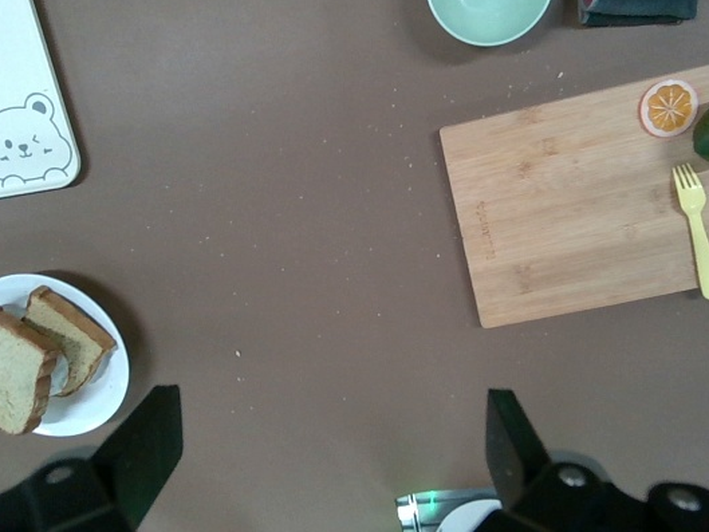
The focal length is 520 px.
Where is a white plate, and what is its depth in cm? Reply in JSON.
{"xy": [73, 414], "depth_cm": 67.9}
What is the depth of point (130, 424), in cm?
12.5
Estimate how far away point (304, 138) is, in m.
0.589
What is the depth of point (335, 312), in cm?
63.6
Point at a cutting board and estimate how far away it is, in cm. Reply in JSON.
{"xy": [574, 224], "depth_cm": 57.0}
